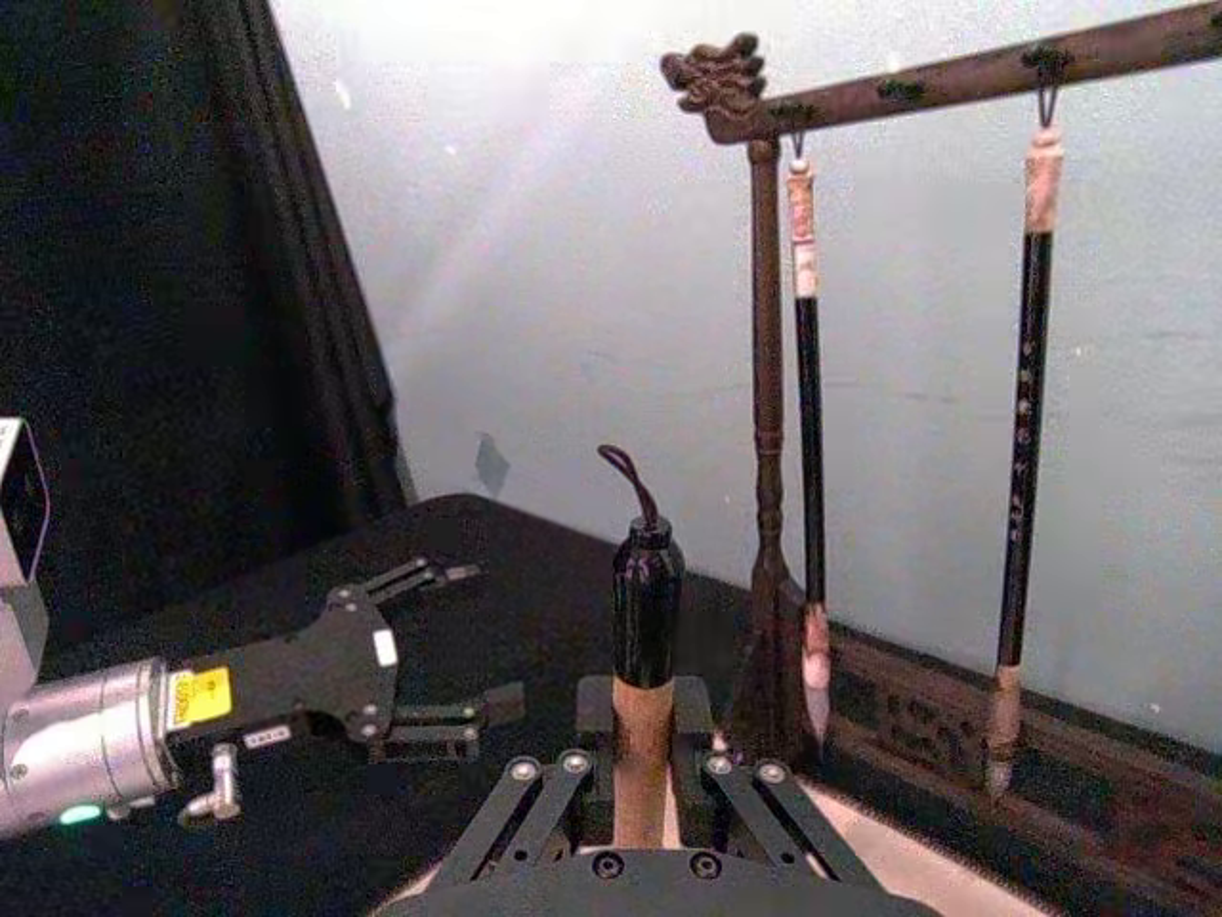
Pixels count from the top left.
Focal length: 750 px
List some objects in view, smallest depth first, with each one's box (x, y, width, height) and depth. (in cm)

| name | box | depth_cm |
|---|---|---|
| calligraphy brush | [985, 88, 79, 711] | 21.3 |
| calligraphy brush | [787, 136, 44, 611] | 33.8 |
| black curtain | [0, 0, 405, 648] | 84.4 |

